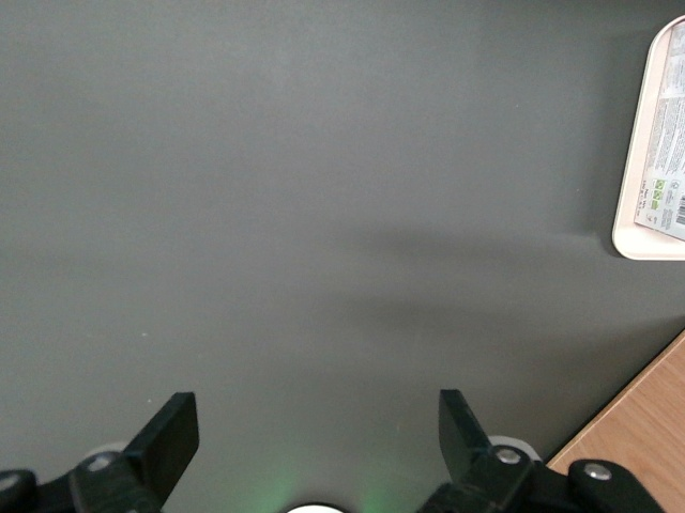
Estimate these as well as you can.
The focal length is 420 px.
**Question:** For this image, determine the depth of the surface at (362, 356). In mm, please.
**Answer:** 579

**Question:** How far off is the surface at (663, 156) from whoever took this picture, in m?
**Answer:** 0.470

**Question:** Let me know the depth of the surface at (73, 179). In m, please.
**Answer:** 0.518

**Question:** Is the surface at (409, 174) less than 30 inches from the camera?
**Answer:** Yes

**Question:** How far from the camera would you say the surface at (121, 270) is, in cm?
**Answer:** 55.6

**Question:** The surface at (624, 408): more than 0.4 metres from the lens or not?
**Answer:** Yes

